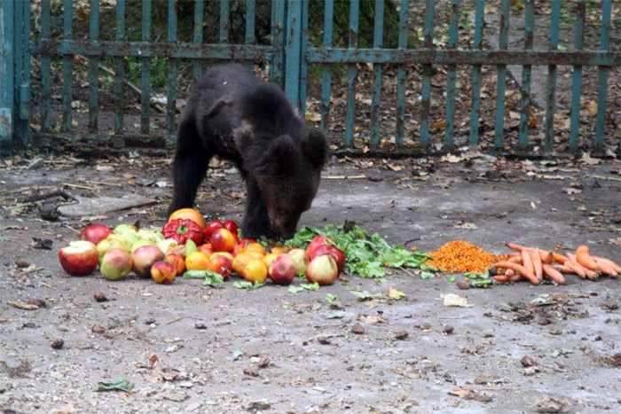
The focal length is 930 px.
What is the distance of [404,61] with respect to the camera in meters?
10.4

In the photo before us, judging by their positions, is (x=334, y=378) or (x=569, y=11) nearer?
(x=334, y=378)

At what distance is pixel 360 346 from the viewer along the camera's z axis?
5.06m

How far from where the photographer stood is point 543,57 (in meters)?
10.4

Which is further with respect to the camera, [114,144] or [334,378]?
[114,144]

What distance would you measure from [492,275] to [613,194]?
3151 millimetres

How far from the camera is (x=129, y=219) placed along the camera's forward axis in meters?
7.97

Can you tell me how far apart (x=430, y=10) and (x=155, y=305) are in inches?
239

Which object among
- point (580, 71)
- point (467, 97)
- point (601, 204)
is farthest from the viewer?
point (467, 97)

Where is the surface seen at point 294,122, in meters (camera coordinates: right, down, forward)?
(-0.12, -0.63, 6.98)

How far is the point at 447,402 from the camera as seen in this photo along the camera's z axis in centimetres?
430

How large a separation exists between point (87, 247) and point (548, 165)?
6.19 meters

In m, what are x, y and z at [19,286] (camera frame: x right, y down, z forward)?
(-1.85, 0.51, 5.89)

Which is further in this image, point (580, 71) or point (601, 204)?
point (580, 71)

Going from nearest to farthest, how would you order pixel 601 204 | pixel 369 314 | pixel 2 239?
1. pixel 369 314
2. pixel 2 239
3. pixel 601 204

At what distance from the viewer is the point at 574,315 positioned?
5652 mm

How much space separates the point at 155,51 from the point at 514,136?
179 inches

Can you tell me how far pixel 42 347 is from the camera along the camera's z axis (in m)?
4.84

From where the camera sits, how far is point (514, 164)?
1058 cm

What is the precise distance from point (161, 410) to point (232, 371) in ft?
1.90

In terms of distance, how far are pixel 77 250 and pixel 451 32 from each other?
19.1 ft

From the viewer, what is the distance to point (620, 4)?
1636 centimetres

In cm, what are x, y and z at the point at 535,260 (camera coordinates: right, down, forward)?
(157, 37, 648)
